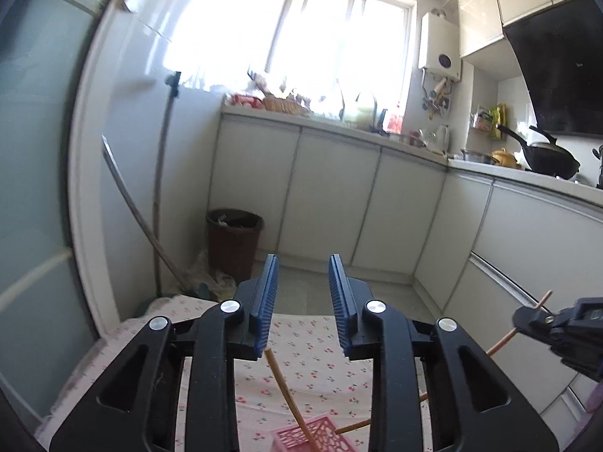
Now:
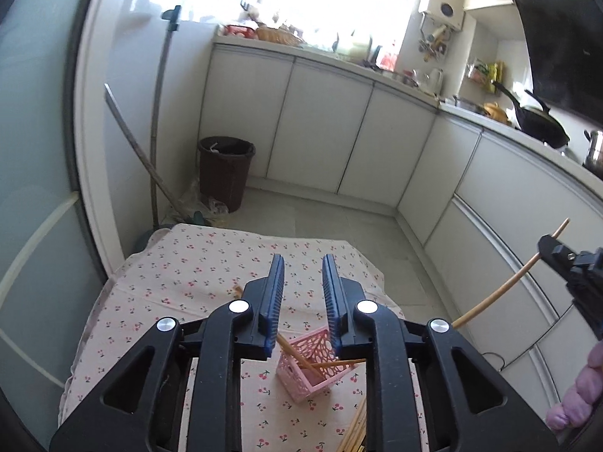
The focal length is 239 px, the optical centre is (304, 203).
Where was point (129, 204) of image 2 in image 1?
[132, 269]
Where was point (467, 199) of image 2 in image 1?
[485, 255]
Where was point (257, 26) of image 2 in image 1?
[263, 96]
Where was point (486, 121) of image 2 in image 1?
[496, 169]
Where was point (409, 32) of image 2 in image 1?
[411, 91]
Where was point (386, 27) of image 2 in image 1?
[389, 89]
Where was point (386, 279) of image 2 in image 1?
hidden
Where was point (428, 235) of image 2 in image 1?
[447, 298]
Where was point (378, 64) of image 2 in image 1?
[385, 128]
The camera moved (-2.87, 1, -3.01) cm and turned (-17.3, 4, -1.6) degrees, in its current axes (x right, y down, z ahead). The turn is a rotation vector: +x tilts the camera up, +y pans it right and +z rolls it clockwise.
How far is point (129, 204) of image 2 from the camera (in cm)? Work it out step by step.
In image 1: (132, 269)
Lens distortion: too large to triangulate
Estimated depth: about 58.3 cm
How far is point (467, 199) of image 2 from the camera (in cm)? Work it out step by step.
In image 1: (485, 255)
Lens distortion: too large to triangulate
Estimated depth: about 83.0 cm
